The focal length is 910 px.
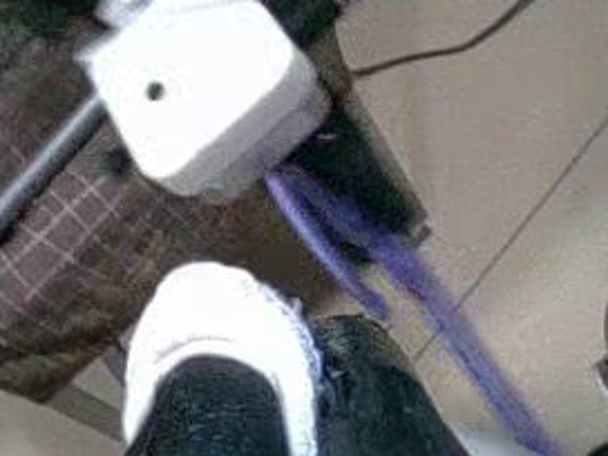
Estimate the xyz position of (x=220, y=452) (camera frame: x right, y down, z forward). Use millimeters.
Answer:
(-6, 17, 67)

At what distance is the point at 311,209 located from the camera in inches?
11.15

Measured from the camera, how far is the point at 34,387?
778 mm

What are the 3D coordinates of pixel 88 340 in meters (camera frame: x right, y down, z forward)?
(-0.191, 0.101, 0.787)

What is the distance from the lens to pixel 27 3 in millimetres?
273

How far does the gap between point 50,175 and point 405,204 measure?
1.627 feet

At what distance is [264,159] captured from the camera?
0.232 meters

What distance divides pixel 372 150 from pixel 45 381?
1.895 ft

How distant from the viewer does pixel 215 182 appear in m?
0.226

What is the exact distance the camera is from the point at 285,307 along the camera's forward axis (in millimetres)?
83

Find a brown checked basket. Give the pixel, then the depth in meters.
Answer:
(39, 222), 0.733 meters

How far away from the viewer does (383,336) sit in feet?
0.293

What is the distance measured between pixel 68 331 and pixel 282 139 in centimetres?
58.1

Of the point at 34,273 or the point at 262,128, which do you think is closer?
the point at 262,128

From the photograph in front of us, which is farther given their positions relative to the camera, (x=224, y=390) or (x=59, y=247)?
(x=59, y=247)

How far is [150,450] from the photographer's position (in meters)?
0.070

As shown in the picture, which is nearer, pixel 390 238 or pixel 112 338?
pixel 390 238
